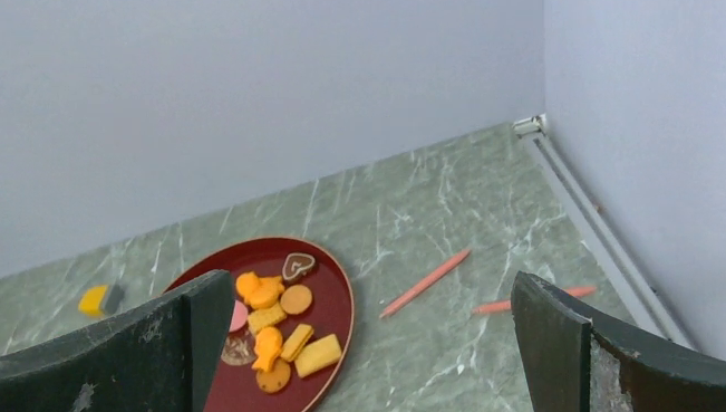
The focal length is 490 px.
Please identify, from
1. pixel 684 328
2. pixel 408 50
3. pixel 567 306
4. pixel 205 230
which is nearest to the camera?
pixel 567 306

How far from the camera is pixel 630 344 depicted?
3.27 inches

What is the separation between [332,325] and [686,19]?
1.558ft

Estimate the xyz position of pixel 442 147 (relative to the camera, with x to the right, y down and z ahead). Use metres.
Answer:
(0.128, -0.093, 0.776)

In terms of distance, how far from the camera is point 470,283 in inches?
23.17

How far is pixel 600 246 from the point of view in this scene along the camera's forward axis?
57.4 centimetres

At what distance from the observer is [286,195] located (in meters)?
0.798

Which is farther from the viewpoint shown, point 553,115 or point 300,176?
point 300,176

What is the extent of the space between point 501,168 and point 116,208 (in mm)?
609

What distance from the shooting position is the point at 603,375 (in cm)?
8.2

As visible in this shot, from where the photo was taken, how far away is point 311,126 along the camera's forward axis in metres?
0.745

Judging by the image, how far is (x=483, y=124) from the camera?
0.781 m

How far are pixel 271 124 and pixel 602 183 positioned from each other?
475 millimetres

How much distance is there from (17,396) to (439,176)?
69.0 cm

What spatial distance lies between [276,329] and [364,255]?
0.498 ft

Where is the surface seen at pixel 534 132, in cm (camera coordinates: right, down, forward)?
(27.5, -11.8, 76.2)

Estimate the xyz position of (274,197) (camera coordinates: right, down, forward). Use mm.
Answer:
(-143, -14, 803)

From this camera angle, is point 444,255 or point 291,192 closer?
point 444,255

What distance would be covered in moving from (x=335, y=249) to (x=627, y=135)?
397mm

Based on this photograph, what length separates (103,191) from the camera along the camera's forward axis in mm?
773

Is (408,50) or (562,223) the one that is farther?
(408,50)

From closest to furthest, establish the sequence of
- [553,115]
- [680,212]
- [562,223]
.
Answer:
[680,212]
[562,223]
[553,115]

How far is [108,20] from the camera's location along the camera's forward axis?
0.609 m
